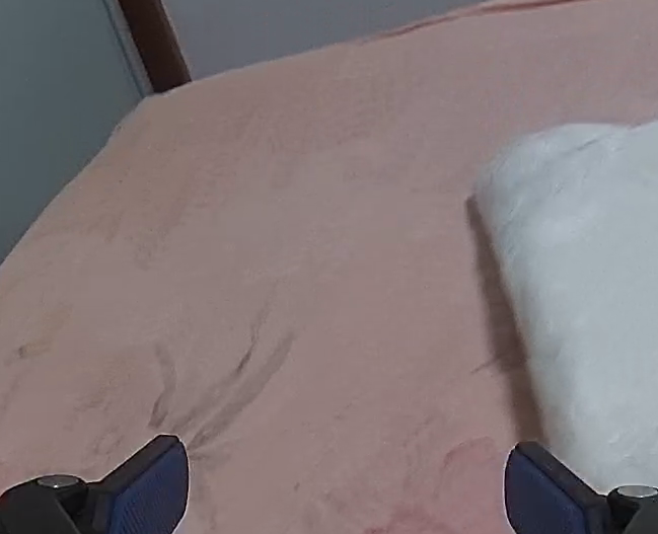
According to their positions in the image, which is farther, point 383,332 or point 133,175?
point 133,175

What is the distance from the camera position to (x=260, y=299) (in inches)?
14.53

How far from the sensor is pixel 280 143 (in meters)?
0.519

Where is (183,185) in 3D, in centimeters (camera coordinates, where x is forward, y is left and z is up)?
(50.8, 9.9, 5.5)

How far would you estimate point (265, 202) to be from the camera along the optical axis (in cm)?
45.5

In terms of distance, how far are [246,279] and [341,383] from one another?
10.7 cm

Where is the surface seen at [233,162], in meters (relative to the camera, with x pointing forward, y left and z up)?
(0.516, 0.066, 0.072)

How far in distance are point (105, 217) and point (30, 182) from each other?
64.1cm

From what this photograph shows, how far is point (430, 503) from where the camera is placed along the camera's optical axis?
0.786 feet

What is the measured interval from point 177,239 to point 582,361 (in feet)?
0.926

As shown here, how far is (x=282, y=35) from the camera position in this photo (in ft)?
4.879

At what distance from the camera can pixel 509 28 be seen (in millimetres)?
589

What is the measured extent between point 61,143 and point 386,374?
3.290 feet

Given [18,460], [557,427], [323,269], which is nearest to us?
[557,427]

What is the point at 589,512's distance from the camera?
3.98 inches

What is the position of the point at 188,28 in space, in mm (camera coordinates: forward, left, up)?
(1513, 296, 497)

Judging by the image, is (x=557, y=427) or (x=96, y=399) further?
(x=96, y=399)

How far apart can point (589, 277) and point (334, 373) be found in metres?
0.111

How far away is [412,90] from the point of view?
1.744ft

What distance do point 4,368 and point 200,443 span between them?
147mm

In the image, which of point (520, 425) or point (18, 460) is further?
point (18, 460)

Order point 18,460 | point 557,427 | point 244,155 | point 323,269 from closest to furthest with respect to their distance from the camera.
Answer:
point 557,427, point 18,460, point 323,269, point 244,155

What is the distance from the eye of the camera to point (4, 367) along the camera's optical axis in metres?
0.378
